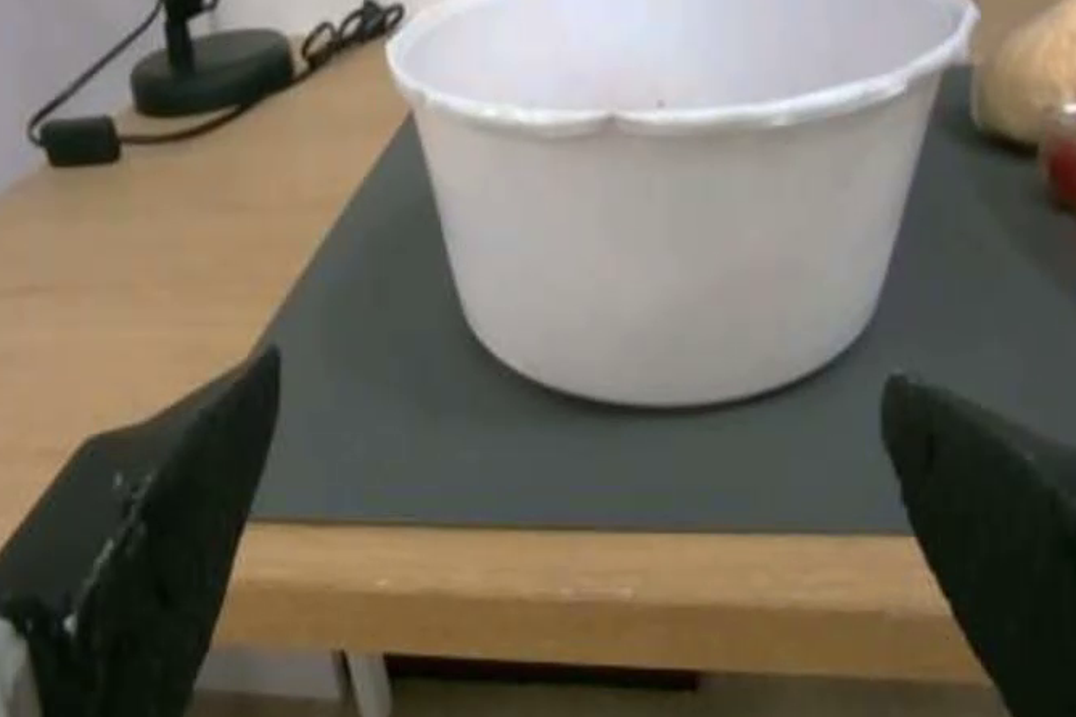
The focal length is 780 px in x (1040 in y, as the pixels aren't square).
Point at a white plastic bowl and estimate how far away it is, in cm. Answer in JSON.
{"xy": [684, 172], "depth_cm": 23.2}
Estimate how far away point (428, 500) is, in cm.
27.1
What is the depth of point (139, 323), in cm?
38.7
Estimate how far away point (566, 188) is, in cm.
24.5
